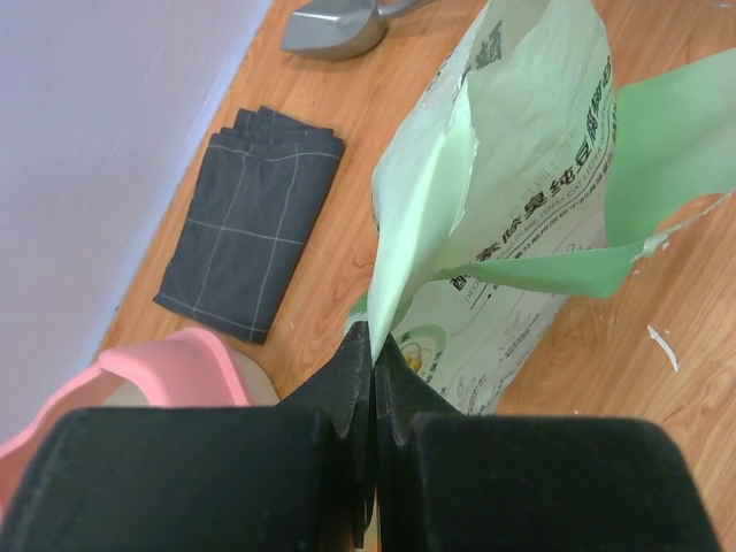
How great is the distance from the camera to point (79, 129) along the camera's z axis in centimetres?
53.0

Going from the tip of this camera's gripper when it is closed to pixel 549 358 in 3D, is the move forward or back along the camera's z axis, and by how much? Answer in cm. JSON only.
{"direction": "forward", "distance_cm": 18.6}

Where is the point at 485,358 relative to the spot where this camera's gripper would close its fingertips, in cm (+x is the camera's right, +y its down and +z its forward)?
(5.7, 2.1, 7.8)

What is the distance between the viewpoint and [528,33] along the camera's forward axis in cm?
13.4

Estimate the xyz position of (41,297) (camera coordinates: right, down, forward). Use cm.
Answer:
(-42.9, 2.2, 57.1)

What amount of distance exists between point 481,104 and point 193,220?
488 mm

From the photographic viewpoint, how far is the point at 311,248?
47.7 cm

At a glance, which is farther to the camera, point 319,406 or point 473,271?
point 473,271

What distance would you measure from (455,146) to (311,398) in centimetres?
7.0

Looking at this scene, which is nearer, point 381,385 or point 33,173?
point 381,385

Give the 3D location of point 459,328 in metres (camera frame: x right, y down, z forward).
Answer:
(0.036, 0.021, 0.192)

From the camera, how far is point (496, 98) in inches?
5.11

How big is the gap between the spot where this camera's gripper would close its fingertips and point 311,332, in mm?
311

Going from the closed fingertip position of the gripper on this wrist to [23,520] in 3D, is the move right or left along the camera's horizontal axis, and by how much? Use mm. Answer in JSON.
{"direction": "left", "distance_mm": 23}

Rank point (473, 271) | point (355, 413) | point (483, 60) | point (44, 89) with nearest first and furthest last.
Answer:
point (355, 413) < point (483, 60) < point (473, 271) < point (44, 89)

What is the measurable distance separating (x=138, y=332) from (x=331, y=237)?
31.8 centimetres

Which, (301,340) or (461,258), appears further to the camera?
(301,340)

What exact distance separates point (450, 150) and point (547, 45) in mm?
61

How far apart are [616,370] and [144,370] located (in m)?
0.35

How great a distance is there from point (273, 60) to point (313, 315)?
357mm

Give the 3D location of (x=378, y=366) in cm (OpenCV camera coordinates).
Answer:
(0.1, 2.0, 10.6)

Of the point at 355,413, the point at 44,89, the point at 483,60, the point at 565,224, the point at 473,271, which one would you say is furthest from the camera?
the point at 44,89

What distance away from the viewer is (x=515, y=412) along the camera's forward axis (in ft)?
1.11

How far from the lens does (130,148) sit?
58.1 cm

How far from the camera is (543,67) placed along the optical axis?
0.458 feet

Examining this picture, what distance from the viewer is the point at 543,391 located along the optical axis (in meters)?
0.33

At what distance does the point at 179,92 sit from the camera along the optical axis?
0.60 metres
